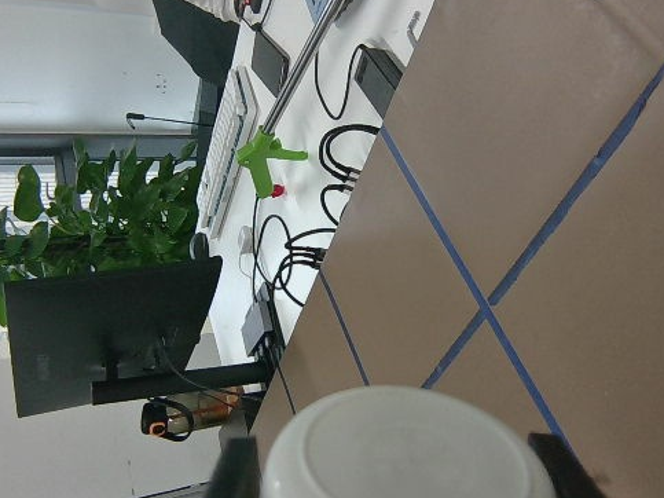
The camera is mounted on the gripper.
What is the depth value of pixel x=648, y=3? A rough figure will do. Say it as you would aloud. Thirty-eight centimetres.
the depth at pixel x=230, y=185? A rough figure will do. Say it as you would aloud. One hundred forty centimetres.
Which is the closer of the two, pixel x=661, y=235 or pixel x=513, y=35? Pixel x=661, y=235.
